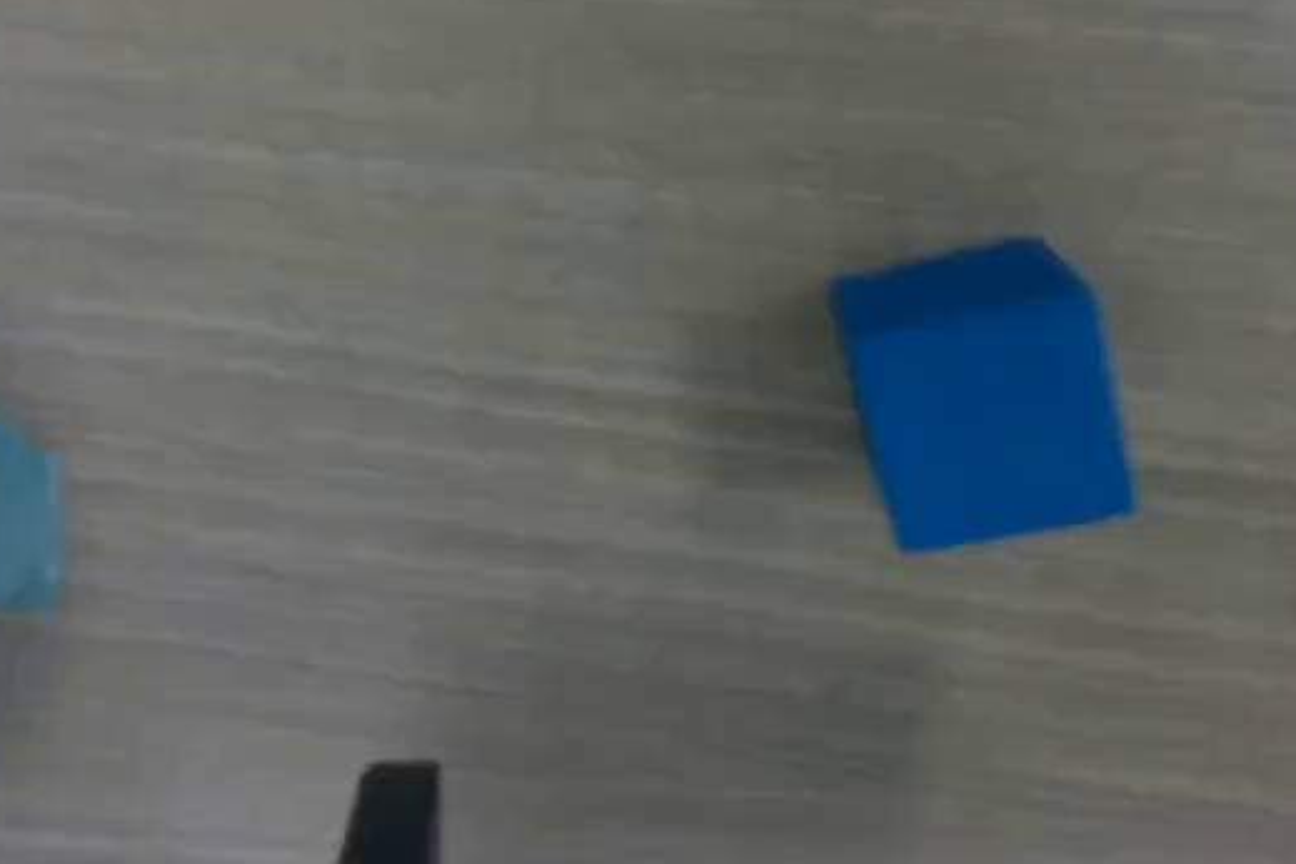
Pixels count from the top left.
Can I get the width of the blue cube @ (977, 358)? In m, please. 0.026m
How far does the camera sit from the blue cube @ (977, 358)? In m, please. 0.160m
